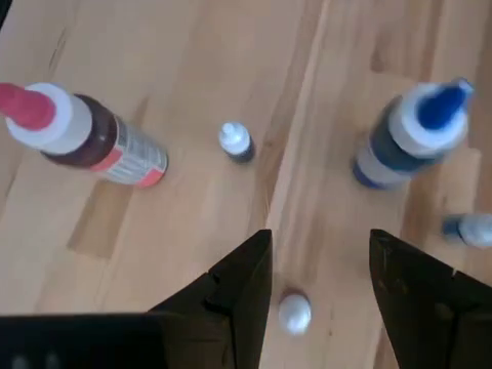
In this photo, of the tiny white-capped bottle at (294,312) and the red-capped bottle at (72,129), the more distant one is the tiny white-capped bottle.
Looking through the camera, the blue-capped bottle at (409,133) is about 13 centimeters away.
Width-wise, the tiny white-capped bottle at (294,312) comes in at 2 centimeters.
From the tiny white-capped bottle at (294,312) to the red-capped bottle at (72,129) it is 14 centimeters.
